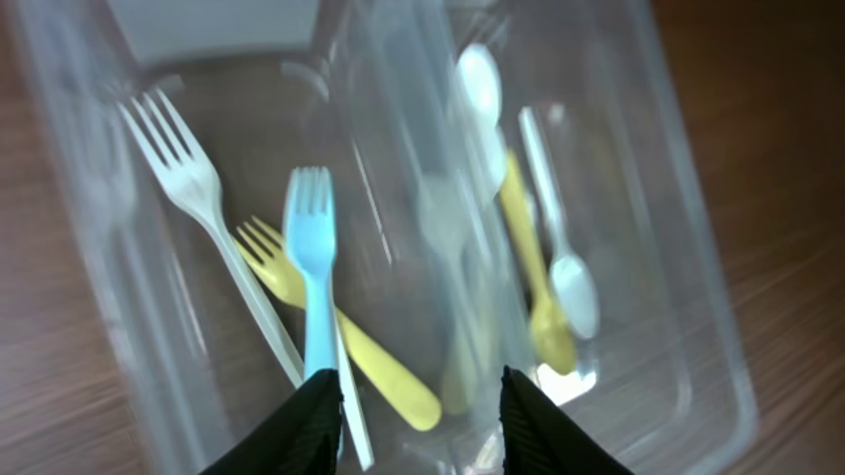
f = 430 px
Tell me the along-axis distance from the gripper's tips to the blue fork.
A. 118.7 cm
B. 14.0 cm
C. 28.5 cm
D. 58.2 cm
B
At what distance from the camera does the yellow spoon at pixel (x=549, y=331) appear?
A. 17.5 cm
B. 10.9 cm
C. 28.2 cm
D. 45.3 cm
C
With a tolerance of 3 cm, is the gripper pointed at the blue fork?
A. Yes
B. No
B
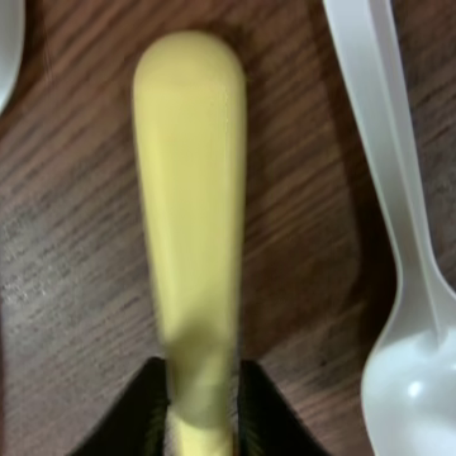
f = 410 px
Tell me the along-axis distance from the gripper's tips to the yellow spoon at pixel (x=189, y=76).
1.2 cm.
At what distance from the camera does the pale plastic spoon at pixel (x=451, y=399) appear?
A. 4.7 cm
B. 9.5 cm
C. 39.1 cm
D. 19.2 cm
B
